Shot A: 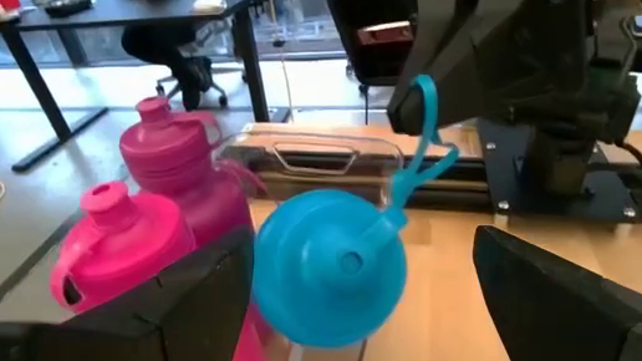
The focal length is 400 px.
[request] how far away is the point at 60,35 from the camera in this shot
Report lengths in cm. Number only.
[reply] 330.8
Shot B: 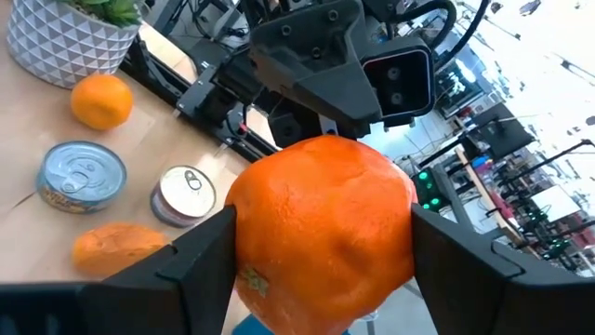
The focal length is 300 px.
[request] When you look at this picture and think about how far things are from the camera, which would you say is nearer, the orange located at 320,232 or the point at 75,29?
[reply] orange located at 320,232
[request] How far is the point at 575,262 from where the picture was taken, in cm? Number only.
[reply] 301.6
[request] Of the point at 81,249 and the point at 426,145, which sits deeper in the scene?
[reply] point at 426,145
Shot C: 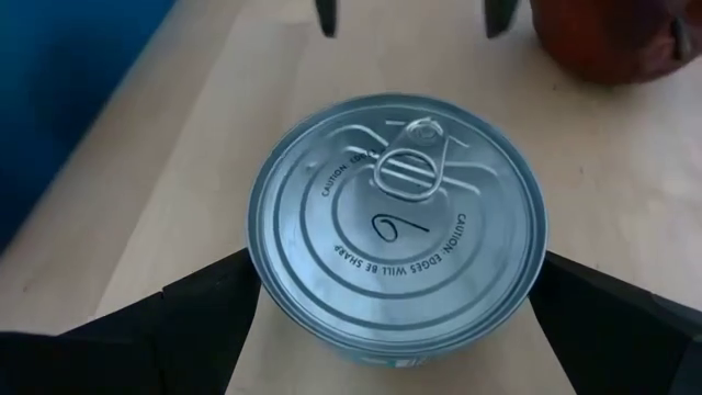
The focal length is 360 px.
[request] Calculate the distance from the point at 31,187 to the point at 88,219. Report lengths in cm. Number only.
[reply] 3.0
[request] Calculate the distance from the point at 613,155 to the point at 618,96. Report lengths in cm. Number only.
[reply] 3.8
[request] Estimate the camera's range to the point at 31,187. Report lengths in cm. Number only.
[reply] 15.0
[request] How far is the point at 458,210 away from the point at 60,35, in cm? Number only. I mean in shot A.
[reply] 390.5
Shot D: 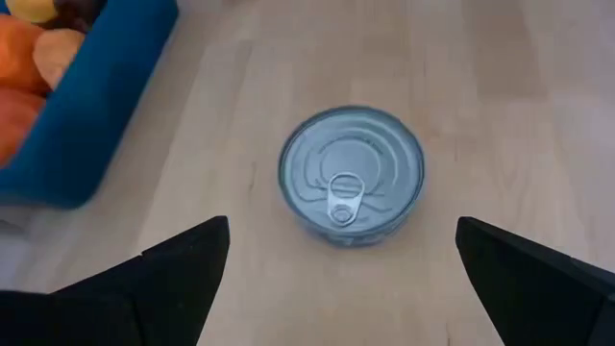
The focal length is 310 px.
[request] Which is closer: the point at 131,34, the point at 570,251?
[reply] point at 570,251
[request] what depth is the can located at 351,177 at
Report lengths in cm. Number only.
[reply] 17.3
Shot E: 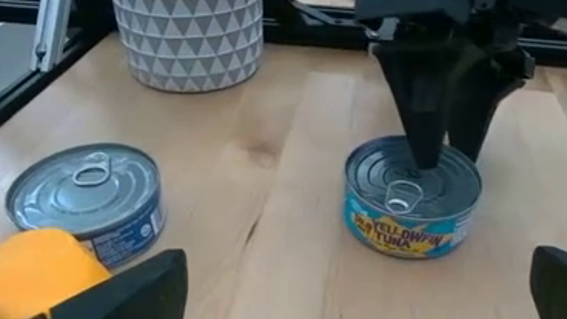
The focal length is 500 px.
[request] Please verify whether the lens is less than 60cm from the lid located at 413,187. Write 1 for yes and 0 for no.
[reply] 1
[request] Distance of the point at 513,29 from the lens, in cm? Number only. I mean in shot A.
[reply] 15.5
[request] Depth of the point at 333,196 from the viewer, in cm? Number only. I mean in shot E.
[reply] 34.3
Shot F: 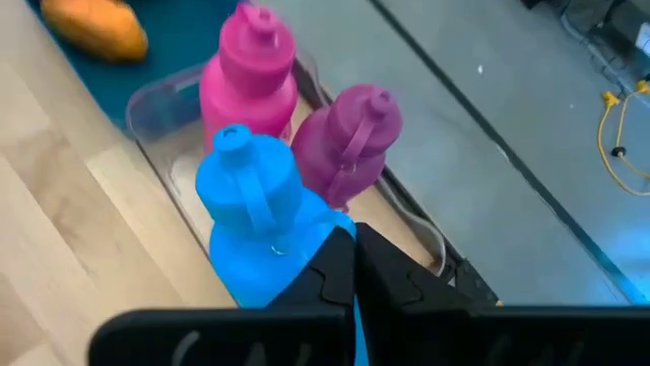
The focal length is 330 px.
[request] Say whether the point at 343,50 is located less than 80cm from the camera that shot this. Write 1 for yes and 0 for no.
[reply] 0
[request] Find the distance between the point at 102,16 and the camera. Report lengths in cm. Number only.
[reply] 31.5
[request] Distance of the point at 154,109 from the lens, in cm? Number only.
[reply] 28.2
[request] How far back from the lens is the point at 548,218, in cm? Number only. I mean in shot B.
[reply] 295.8
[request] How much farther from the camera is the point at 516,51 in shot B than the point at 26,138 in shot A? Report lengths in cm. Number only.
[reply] 196.5
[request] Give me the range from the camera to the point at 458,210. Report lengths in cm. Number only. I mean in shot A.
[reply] 41.9
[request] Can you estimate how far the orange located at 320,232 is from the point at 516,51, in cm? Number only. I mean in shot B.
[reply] 577.2
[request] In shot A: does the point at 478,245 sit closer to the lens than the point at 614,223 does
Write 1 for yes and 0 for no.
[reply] 1
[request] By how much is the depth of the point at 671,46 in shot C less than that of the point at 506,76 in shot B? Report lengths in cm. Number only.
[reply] 439.8
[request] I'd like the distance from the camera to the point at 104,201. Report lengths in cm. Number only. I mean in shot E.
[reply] 29.7
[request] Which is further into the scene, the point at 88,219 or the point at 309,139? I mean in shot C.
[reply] point at 88,219
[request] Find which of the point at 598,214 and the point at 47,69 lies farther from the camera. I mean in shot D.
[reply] point at 47,69
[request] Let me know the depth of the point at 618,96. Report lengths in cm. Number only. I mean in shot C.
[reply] 16.8
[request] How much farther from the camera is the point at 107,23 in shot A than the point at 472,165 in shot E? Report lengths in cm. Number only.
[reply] 131.9
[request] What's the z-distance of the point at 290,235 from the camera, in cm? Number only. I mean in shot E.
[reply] 31.4
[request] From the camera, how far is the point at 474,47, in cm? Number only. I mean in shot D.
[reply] 25.7
